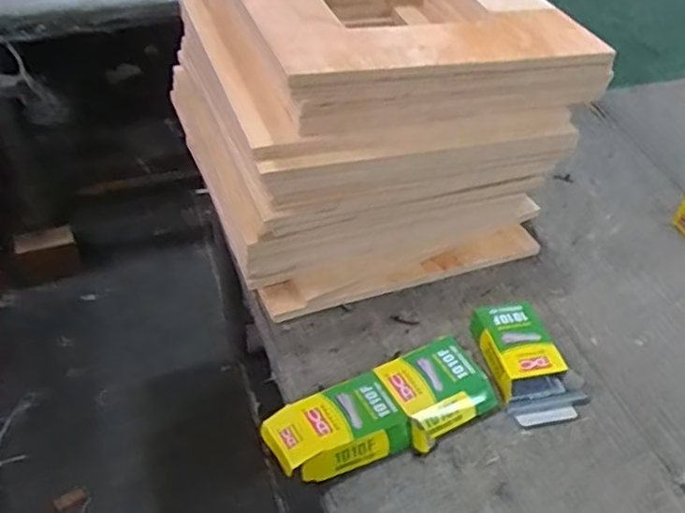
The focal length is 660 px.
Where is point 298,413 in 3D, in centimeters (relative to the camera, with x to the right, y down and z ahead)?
(-4.7, 16.5, 69.3)

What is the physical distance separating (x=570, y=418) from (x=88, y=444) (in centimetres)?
93.1

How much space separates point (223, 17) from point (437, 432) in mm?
618

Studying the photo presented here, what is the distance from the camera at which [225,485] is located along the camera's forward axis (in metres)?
1.22

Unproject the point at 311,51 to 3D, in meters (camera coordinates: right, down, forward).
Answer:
(-0.035, -0.226, 0.725)

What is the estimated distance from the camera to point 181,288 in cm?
160.0

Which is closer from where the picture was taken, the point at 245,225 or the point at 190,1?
the point at 245,225

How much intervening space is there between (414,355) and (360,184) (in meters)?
0.21

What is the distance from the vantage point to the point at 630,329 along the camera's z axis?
0.86m

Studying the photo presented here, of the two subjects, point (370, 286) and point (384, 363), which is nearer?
point (384, 363)

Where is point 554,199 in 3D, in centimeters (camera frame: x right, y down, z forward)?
(33.9, -9.0, 104.8)

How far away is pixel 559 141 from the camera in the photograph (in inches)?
31.80

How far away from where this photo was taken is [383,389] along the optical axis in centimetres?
73.3

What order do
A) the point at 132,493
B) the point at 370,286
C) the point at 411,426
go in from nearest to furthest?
the point at 411,426 < the point at 370,286 < the point at 132,493

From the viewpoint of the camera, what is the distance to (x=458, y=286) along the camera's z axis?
2.911ft

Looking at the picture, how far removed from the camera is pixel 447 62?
0.71 meters

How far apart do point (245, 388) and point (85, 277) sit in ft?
1.75

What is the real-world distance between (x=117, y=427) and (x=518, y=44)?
1026 millimetres

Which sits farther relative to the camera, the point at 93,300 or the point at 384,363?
the point at 93,300

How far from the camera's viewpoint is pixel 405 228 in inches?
33.73

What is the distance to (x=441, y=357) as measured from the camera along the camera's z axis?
77.0 centimetres

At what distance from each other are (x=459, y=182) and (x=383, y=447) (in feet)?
1.10

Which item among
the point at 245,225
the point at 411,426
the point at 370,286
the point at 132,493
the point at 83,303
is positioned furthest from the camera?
the point at 83,303
